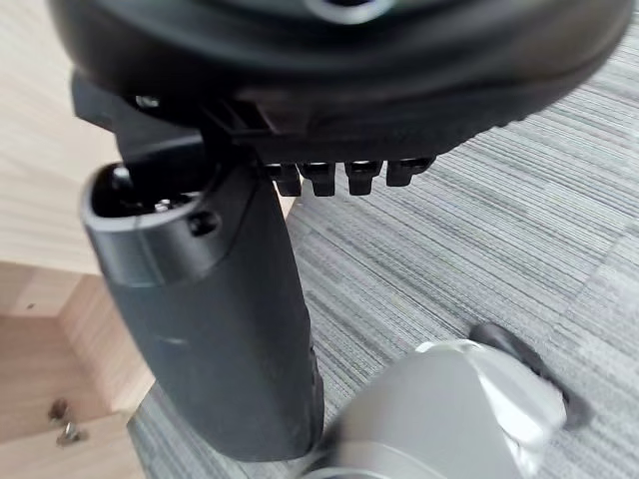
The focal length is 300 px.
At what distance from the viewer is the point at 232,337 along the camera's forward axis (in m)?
0.053

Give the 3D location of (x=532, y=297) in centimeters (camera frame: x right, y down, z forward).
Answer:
(33.2, 8.7, 48.6)

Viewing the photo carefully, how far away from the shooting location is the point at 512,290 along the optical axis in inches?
19.61

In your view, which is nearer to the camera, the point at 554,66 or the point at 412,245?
the point at 554,66

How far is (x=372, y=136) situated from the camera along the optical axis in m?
0.060

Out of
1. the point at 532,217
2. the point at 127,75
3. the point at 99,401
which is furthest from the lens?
the point at 99,401

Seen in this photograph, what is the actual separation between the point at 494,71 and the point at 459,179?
564mm

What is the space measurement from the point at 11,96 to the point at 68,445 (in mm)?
628

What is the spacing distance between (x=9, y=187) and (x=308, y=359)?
42.5 cm

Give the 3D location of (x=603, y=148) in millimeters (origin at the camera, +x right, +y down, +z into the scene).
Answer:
(450, -156, 485)

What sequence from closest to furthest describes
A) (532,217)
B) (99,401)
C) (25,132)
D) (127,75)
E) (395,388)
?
(127,75)
(395,388)
(25,132)
(532,217)
(99,401)

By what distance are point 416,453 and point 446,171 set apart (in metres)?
0.513

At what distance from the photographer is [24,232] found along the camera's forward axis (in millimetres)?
348

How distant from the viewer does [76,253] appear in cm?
40.5

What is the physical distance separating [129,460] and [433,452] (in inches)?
29.34

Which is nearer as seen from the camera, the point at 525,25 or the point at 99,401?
the point at 525,25

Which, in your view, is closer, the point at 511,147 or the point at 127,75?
the point at 127,75

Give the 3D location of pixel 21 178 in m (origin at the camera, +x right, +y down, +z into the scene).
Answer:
(-0.330, -0.071, 0.321)

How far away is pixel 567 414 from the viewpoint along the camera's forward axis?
1.450ft

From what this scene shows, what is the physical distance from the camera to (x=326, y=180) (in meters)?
0.119

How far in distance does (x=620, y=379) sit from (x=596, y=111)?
0.425 m

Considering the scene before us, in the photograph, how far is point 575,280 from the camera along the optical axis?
0.468 m

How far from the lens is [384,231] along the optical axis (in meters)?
0.594
